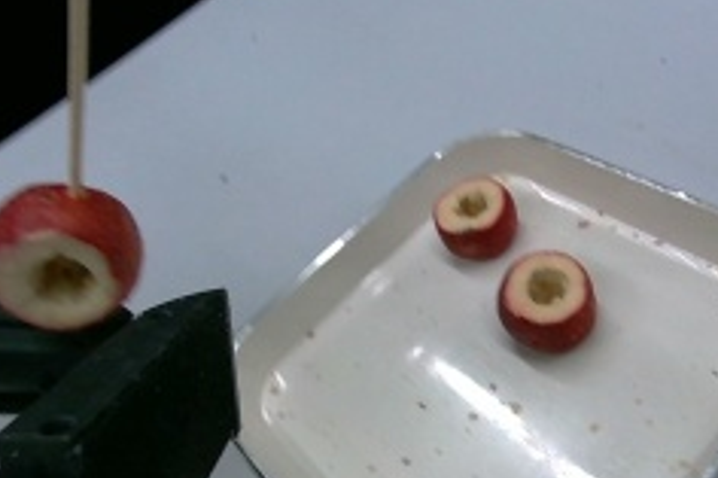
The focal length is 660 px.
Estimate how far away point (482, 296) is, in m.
0.230
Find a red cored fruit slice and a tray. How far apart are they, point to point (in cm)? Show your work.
Red cored fruit slice: pixel (546, 287), depth ≈ 20.7 cm
Tray: pixel (488, 473), depth ≈ 19.0 cm
Gap across the image ≈ 5.6 cm
Depth gap = 20.7 - 19.0 = 1.7 cm
Total distance = √(gap across the image² + depth gap²) = √(5.6² + 1.7²) = 5.9 cm
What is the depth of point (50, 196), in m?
0.138
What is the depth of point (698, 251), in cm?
21.1
